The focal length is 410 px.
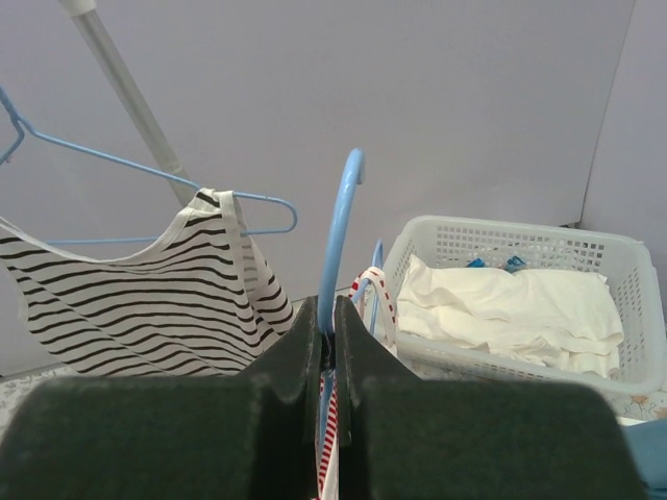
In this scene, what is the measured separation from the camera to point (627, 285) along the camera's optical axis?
0.560 m

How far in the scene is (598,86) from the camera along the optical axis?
616 mm

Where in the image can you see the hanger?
(340, 224)

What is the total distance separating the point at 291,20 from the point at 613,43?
0.457m

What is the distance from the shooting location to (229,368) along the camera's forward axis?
50.6 cm

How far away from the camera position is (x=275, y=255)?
733 mm

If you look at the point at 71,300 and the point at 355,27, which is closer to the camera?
the point at 71,300

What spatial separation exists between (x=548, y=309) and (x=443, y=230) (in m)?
0.207

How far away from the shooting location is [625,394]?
427mm

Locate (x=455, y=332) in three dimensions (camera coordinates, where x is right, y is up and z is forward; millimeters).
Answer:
(170, -109, 570)

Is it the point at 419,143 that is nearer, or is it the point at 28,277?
the point at 28,277

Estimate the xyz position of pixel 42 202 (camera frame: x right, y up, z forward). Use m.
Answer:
(-0.430, 0.077, 0.597)

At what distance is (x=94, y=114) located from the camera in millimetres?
531

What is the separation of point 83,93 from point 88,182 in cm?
13.1

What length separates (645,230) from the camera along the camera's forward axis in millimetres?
626

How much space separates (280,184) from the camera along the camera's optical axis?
646 millimetres

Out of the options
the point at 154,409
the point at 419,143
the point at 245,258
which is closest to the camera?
the point at 154,409
